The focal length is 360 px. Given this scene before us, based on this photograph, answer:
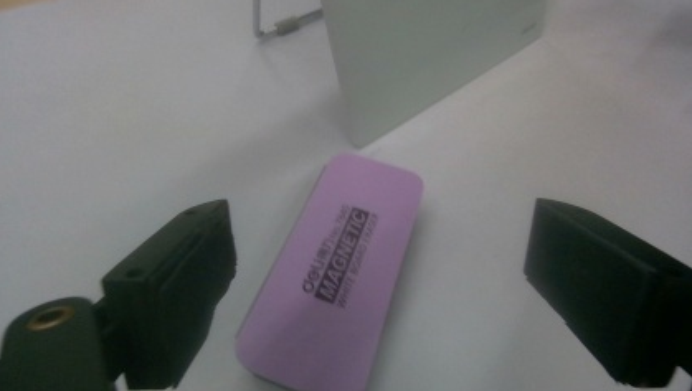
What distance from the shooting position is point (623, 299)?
0.07 m

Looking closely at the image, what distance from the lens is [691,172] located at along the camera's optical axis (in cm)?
23.1

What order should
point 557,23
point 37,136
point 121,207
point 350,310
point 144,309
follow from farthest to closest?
1. point 557,23
2. point 37,136
3. point 121,207
4. point 350,310
5. point 144,309

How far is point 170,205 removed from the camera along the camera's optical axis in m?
0.20

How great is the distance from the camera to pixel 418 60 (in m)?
0.23

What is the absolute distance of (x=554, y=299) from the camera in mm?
84

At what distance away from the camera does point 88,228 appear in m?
0.19

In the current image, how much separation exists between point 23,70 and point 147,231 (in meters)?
0.18

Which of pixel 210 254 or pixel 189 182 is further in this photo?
pixel 189 182

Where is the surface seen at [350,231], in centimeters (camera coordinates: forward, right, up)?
(16.4, 0.2, -1.7)

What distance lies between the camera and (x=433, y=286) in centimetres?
18.0

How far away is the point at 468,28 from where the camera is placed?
24.5 centimetres

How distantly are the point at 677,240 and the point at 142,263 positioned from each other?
26.4 centimetres

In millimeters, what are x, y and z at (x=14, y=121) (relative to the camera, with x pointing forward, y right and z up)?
(231, -215, 48)

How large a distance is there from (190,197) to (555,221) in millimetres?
181

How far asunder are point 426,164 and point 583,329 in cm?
15.6

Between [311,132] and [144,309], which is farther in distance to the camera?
[311,132]

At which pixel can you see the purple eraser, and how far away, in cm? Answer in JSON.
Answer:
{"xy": [339, 273], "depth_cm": 15.2}
